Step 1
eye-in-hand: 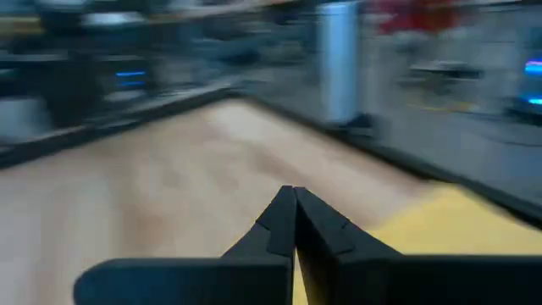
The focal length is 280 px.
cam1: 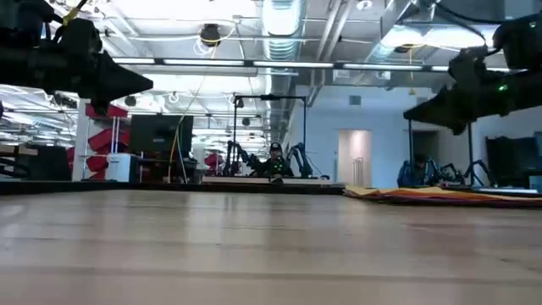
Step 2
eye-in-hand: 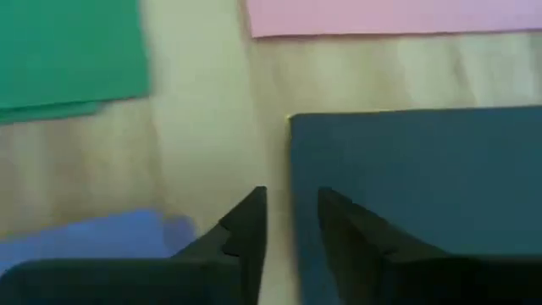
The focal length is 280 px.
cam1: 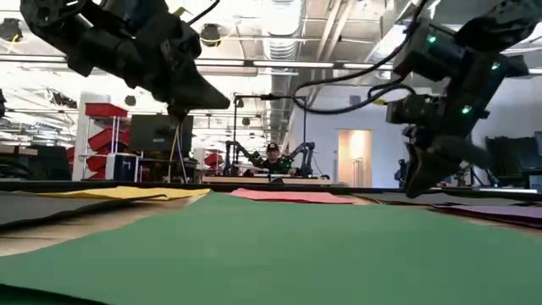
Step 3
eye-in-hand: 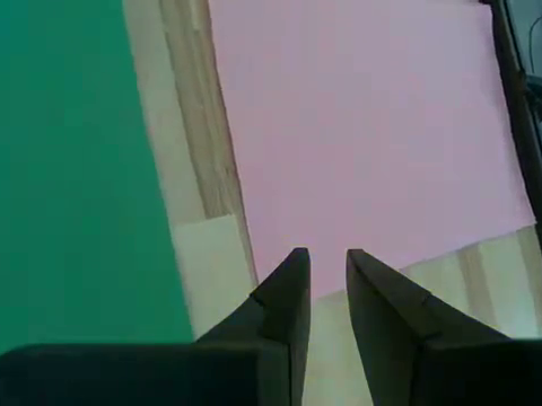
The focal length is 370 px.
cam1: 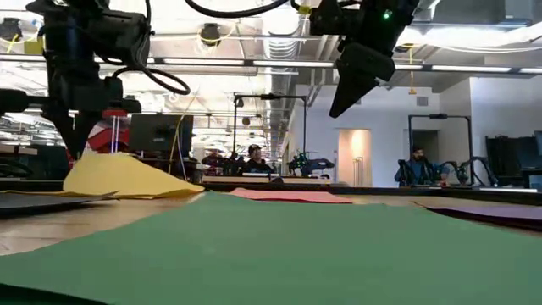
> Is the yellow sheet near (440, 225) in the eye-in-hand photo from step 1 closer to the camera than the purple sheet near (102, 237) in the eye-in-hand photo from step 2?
No.
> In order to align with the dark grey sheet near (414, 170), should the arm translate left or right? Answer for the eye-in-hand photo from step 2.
Right.
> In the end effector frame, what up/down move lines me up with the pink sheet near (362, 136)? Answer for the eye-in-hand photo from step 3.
Up 0.5 centimeters.
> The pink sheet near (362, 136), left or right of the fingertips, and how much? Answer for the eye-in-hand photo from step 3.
Right 3.9 centimeters.
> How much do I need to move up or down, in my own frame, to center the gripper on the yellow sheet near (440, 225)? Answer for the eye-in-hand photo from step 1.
Down 10.8 centimeters.
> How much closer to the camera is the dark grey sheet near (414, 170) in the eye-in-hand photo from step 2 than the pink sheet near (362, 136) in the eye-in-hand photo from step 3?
14.2 centimeters.
